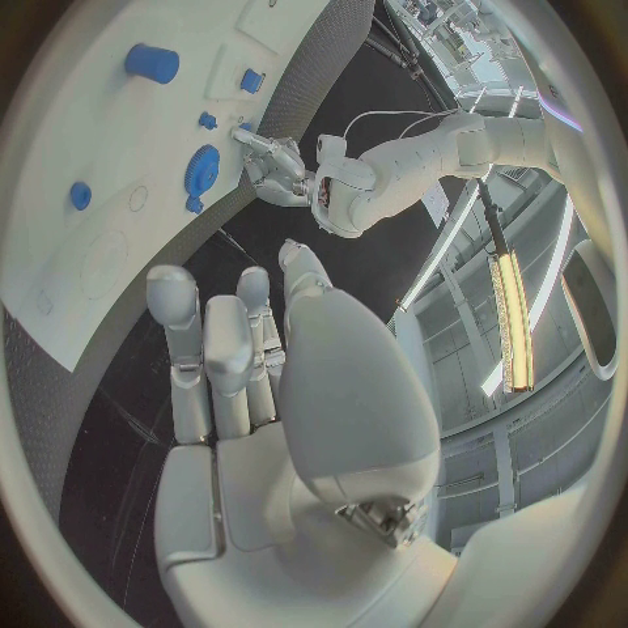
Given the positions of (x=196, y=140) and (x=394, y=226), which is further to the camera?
(x=394, y=226)

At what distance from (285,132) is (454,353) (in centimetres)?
345.8

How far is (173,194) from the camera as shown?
0.542 ft

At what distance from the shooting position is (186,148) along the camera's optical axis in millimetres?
140

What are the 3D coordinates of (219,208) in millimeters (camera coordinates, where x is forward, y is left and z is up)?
(341, 199, 188)

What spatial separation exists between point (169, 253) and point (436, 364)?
356.9 centimetres

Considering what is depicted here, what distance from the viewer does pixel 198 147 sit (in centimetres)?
15.7

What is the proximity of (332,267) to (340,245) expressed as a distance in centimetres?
12.6

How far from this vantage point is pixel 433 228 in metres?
0.999

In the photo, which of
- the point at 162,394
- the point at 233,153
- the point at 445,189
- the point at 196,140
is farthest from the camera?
the point at 445,189

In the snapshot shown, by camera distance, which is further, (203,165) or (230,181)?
(230,181)

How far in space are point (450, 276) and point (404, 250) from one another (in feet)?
6.358

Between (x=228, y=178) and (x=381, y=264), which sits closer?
(x=228, y=178)

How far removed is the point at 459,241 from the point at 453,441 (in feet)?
8.910

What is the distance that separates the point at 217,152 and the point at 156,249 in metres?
0.138

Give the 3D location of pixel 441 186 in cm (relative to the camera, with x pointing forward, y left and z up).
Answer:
(90.5, -93.6, 71.4)

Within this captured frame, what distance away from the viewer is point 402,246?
1.052m

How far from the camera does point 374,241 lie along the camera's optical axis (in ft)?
3.406

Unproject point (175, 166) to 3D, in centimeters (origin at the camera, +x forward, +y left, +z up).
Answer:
(14.2, 15.1, 13.5)

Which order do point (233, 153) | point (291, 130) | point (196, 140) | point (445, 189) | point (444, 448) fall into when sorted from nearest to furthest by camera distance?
point (196, 140) < point (233, 153) < point (291, 130) < point (445, 189) < point (444, 448)

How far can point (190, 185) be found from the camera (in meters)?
0.173

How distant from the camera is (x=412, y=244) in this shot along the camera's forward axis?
1.045 meters

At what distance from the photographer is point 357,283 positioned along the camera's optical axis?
1.160m
